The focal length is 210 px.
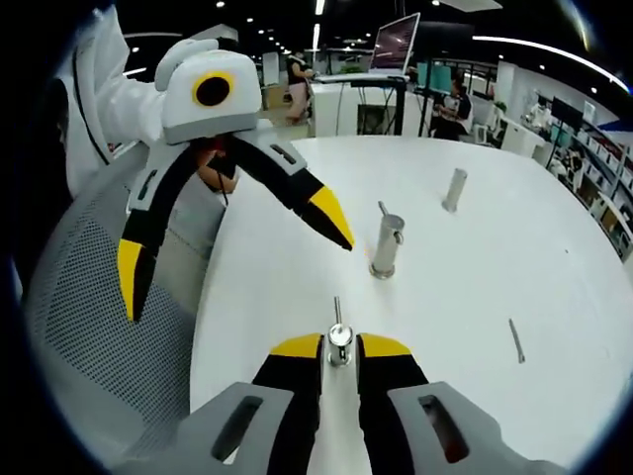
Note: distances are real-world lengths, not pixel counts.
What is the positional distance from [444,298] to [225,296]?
0.219 metres

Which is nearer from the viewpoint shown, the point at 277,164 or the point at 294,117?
the point at 277,164

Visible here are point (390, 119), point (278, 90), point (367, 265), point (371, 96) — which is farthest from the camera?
point (278, 90)

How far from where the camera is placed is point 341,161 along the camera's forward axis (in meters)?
0.388

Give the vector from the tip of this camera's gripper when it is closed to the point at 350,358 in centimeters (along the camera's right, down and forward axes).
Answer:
(1.2, 2.9, 1.9)

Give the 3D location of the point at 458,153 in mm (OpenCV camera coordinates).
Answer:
(348, -238, 453)

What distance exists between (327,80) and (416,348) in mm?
600

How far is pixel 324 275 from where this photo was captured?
20.6cm

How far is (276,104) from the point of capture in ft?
12.939

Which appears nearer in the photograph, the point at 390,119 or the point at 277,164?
the point at 277,164

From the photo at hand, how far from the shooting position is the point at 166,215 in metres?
0.111

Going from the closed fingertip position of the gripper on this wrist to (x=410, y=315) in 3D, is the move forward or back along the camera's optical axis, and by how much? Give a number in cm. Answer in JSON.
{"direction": "forward", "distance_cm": 4.5}

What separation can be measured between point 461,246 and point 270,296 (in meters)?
0.227

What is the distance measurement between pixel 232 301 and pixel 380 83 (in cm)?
67.7

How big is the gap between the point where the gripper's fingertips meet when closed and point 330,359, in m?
0.036

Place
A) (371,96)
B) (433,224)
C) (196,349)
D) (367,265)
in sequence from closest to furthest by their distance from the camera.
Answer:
(196,349) < (367,265) < (433,224) < (371,96)

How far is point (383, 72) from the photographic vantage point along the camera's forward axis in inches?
21.28

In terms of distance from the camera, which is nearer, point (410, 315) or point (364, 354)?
point (364, 354)

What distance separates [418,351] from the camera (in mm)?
146

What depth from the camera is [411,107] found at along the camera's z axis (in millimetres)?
1577

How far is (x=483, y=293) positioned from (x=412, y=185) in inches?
8.31

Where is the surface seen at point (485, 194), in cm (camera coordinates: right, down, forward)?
(29.7, -9.1, 31.4)

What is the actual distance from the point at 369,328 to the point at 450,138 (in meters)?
2.399

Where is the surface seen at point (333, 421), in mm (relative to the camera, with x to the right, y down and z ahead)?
(3, 130, 111)

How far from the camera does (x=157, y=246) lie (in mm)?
106

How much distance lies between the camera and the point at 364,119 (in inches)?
70.49

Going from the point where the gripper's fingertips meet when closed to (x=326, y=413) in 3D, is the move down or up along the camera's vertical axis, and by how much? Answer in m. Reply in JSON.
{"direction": "down", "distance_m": 0.063}
